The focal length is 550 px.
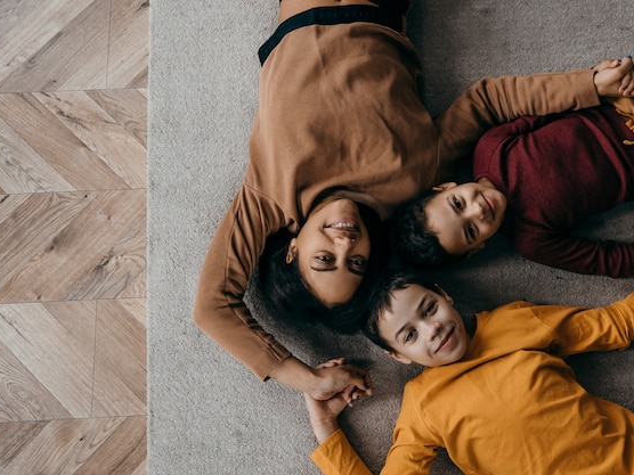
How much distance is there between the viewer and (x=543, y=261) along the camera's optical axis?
3.11 ft

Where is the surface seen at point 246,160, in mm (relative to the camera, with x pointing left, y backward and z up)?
(135, -1047, 149)

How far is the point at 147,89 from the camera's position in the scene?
111 centimetres

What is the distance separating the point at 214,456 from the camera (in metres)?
0.98

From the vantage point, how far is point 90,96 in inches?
43.8

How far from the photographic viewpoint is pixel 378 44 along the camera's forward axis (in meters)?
0.94

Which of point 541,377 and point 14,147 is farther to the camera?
point 14,147

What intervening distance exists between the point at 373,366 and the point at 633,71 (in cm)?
66

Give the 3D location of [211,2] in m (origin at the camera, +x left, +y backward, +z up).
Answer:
(0.21, -1.10, 0.47)

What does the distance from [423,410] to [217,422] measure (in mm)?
373

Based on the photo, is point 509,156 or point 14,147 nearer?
point 509,156

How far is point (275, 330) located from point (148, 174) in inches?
15.3

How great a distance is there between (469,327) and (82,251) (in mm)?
744

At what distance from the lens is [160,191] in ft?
3.45

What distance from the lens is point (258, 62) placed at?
1.07 m

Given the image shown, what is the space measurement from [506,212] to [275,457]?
59 cm

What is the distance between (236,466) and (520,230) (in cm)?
65

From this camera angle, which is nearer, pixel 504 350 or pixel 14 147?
pixel 504 350

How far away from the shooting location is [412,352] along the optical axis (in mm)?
856

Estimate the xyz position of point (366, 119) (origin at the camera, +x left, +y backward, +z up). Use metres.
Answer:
(-0.08, -0.90, 0.20)

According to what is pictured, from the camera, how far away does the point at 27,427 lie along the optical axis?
1.02 metres
